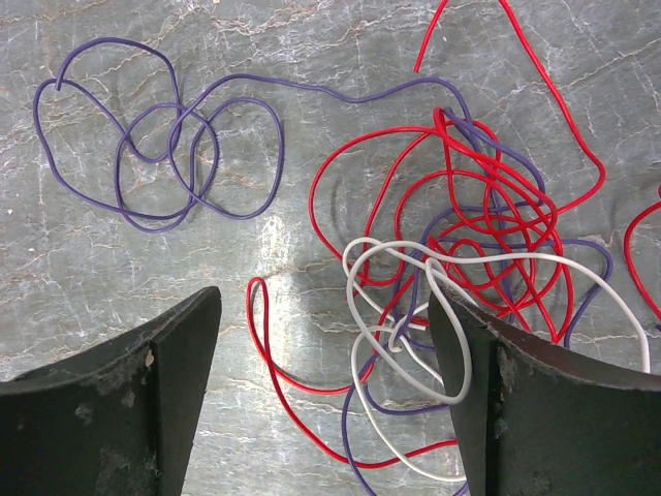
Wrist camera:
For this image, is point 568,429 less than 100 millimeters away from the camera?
yes
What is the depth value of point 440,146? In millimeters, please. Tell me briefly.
In this image, the depth of point 440,146 is roughly 175 millimeters.
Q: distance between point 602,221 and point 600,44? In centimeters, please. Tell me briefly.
Taking depth into account, point 602,221 and point 600,44 are 7.0 centimeters apart.
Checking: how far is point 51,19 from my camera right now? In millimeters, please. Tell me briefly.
Point 51,19 lies at roughly 216 millimeters from the camera.
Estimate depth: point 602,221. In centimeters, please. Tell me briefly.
Measured from the camera, point 602,221 is 16.3 centimeters away.
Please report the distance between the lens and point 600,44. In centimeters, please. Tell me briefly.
In this image, the depth of point 600,44 is roughly 16.0 centimeters.
